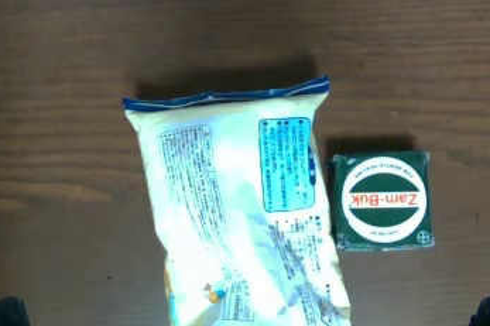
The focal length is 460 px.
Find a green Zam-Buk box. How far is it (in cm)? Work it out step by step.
Pixel: (381, 191)
Edge pixels: (332, 204), (428, 198)
Span in the image = √((428 − 332)² + (204 − 198)²) = 96 px
True span ≈ 6.2 cm
Depth = focal length × true span / span in the image = 460 × 6.2 / 96 = 29.7 cm
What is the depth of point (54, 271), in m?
0.317
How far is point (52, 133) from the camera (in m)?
0.327
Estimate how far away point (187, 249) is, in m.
0.285
